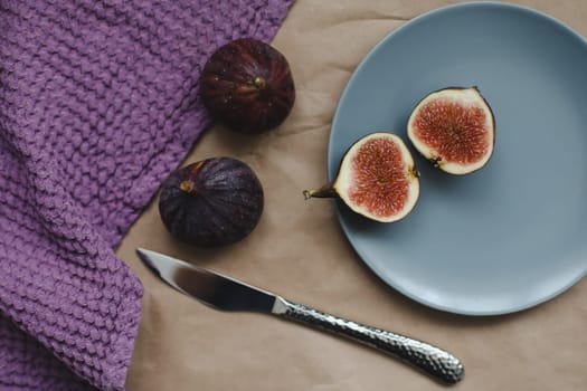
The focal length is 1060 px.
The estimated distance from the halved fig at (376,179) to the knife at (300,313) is 95 mm.
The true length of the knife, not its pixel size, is 214 mm.
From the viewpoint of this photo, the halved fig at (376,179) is 640 mm away.
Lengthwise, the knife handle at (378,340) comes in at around 123 mm.
